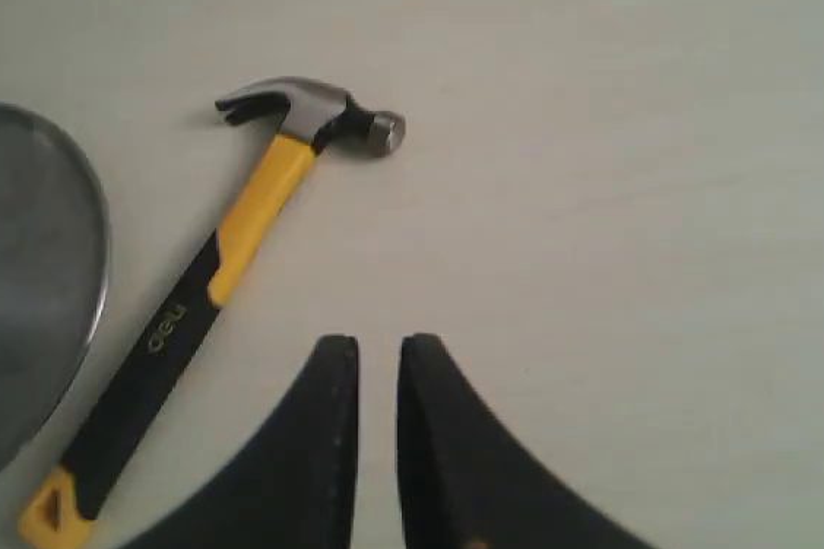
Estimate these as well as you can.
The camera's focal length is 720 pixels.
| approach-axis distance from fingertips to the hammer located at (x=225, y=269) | 23.7 cm |
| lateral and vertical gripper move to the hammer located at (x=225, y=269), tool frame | 7.7 cm left / 9.6 cm down |
